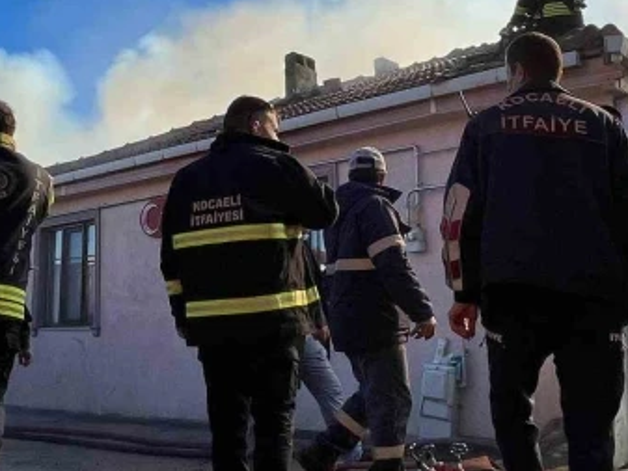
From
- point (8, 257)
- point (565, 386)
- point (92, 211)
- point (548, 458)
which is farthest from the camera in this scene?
point (92, 211)

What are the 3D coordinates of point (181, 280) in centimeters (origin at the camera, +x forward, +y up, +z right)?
(345, -17, -50)

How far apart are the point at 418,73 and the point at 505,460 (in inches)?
307

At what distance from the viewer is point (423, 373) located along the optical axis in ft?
26.3

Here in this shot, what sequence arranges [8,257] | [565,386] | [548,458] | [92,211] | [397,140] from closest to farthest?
1. [565,386]
2. [8,257]
3. [548,458]
4. [397,140]
5. [92,211]

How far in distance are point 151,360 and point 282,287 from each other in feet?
26.3

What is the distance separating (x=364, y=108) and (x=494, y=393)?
6126 millimetres

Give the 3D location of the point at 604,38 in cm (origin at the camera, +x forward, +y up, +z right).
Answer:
(720, 163, 240)

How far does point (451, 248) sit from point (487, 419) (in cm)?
497

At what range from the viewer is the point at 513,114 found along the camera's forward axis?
296cm

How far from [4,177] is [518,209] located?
2407 mm

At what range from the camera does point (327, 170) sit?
960 cm

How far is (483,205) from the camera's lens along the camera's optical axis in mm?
3023

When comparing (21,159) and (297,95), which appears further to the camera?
(297,95)

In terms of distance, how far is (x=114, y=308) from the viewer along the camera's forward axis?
37.9 ft

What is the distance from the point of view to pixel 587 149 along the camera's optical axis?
2907 mm

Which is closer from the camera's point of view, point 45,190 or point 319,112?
point 45,190

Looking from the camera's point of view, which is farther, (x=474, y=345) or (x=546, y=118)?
(x=474, y=345)

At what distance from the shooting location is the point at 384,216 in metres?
4.54

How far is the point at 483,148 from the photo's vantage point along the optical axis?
3030 mm

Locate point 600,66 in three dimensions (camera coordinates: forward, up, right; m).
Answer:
(7.31, 1.42, 2.41)

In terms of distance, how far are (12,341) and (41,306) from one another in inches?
360

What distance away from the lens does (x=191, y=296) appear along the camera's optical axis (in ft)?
11.0
